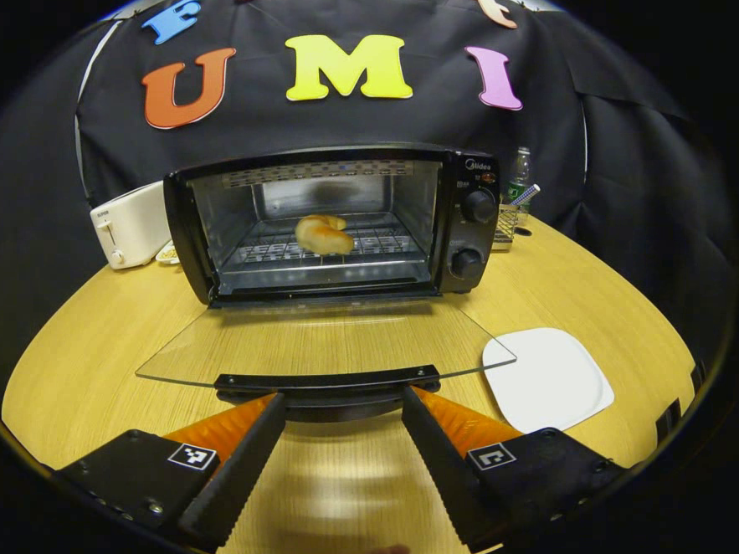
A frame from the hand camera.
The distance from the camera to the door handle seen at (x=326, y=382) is 0.14 m.
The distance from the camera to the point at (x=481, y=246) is 0.25 m.
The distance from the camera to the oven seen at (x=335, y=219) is 0.30 m.
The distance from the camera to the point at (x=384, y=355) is 0.22 m.
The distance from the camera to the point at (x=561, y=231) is 0.76 m.
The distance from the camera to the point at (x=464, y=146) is 0.61 m.
